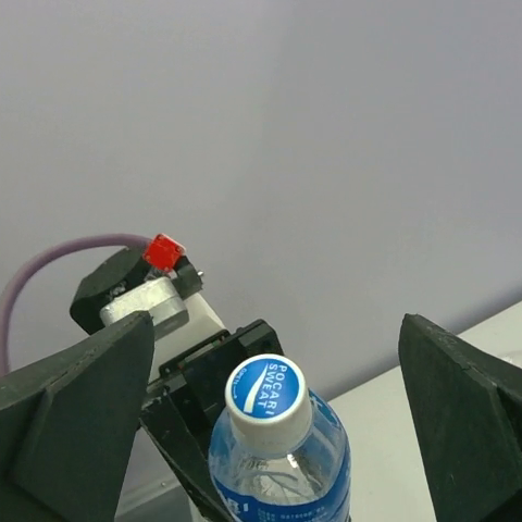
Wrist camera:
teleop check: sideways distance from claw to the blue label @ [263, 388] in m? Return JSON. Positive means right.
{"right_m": -0.005}

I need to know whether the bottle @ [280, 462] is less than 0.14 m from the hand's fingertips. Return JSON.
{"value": true}

